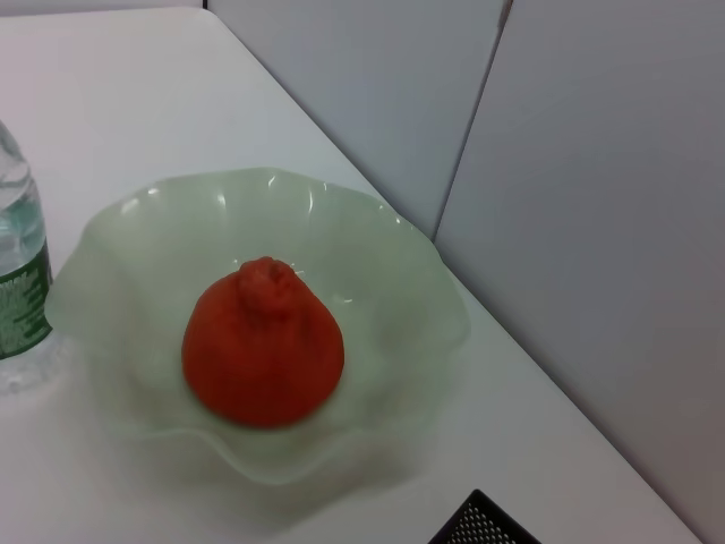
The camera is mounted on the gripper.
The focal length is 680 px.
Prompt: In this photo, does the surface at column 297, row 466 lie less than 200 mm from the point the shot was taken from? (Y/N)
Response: N.

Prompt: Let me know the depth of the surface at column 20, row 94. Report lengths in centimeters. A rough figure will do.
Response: 55 cm.

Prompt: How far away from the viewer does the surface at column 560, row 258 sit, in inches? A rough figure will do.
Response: 16 in.

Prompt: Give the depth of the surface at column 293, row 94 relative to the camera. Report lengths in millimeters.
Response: 629 mm.

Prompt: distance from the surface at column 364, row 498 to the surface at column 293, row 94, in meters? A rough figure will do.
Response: 0.40 m.

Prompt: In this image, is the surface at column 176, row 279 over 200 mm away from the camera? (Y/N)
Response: Y.

